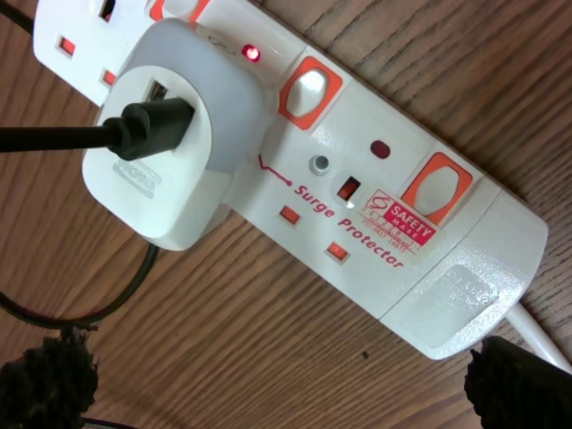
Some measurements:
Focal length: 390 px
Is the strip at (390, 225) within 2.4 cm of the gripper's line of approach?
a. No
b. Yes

a. No

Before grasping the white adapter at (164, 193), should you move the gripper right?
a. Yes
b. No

b. No

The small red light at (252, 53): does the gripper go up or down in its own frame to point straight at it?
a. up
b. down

a. up

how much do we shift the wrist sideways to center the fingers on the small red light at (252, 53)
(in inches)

Left: 0.5 in

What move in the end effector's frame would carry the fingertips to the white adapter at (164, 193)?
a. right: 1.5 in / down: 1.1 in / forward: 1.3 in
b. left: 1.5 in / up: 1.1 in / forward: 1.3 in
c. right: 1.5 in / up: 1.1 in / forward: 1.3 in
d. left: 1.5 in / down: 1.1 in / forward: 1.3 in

b. left: 1.5 in / up: 1.1 in / forward: 1.3 in

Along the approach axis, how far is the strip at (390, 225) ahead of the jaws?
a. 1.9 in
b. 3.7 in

a. 1.9 in

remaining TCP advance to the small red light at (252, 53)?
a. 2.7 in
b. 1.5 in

a. 2.7 in

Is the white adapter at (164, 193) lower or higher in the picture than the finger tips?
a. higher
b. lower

a. higher

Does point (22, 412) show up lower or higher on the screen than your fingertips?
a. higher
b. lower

b. lower

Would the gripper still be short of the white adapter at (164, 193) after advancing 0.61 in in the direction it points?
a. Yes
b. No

a. Yes

